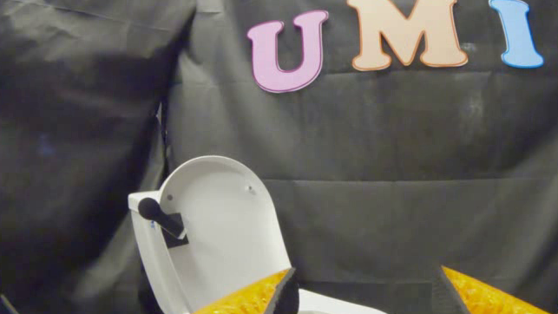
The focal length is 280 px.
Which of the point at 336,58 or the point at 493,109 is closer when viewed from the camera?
the point at 493,109

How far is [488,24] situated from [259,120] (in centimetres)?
80.7

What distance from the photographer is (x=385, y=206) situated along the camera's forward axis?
0.770 metres

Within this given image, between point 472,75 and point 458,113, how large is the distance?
0.461 feet

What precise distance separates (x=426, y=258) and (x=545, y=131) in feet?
1.913

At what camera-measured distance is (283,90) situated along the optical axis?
0.890 metres

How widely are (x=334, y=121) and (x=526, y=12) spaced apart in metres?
0.768

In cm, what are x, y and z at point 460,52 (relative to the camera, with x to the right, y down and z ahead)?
(48.6, -35.4, 63.3)

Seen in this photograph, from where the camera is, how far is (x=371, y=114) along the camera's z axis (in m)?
0.775

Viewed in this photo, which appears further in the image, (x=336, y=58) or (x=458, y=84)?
(x=336, y=58)

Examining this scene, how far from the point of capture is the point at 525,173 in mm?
585

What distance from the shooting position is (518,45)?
55.3 cm

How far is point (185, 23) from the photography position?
3.364ft

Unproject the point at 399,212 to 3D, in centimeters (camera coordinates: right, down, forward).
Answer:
(34.1, 18.5, 75.2)

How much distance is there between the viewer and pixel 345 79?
2.627ft

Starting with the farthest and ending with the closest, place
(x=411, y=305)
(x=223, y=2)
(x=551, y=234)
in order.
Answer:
(x=223, y=2) → (x=411, y=305) → (x=551, y=234)

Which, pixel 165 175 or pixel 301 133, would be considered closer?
pixel 301 133

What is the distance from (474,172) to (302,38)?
28.18 inches

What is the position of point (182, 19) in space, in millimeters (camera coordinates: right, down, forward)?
(-449, -630, 1008)

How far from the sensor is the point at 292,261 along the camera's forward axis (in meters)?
0.884

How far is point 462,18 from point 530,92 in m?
0.335

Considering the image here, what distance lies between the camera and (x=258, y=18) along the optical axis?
929mm

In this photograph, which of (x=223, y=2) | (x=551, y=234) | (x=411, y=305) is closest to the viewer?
(x=551, y=234)
